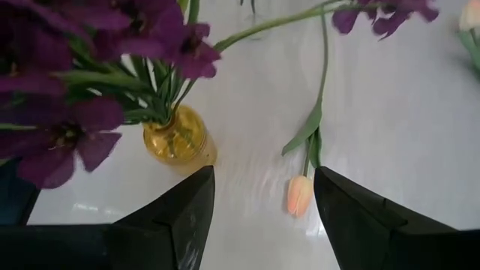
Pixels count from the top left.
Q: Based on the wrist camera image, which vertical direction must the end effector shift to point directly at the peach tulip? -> down
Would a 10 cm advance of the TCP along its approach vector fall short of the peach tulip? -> yes
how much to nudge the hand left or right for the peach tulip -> 5.5 cm right
